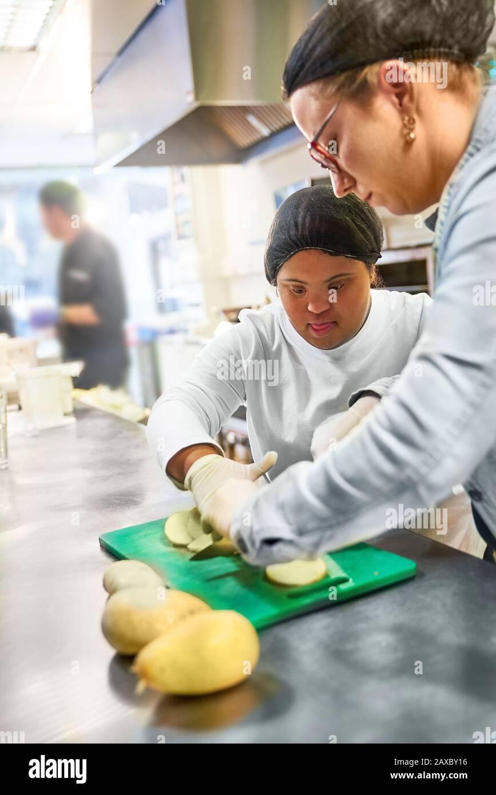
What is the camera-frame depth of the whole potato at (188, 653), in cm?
71.9
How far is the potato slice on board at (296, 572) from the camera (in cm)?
92.9
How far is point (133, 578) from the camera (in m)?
0.93
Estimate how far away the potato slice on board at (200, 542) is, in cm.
107.8
